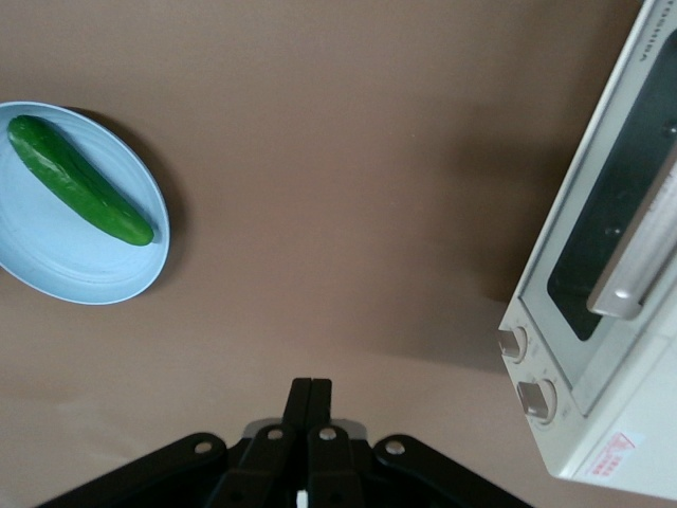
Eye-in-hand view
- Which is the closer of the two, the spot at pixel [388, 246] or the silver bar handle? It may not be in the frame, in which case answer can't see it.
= silver bar handle
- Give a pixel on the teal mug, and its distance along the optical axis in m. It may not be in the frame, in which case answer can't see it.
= can't see it
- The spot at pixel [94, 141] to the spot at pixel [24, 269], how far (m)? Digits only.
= 0.186
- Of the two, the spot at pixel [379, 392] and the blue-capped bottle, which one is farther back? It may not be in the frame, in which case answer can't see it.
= can't see it
